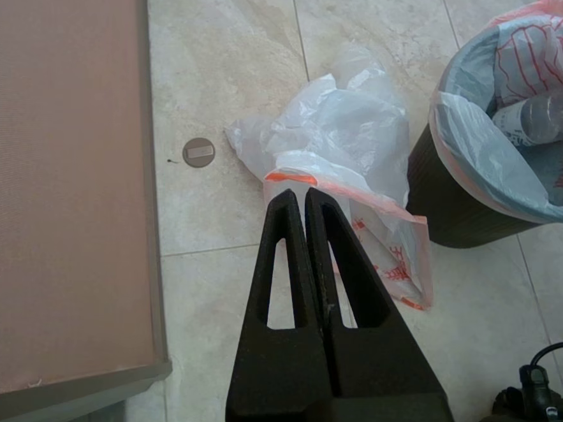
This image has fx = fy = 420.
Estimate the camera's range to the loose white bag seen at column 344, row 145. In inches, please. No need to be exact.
Maybe 20 inches.

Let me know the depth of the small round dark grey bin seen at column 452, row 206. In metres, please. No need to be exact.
The depth is 0.55 metres.

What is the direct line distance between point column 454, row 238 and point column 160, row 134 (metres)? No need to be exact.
Roughly 0.52 metres.

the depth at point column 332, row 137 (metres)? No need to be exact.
Estimated at 0.51 metres.

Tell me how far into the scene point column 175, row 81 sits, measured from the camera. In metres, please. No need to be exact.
0.78 metres, roughly.

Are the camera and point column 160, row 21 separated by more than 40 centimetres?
Yes.

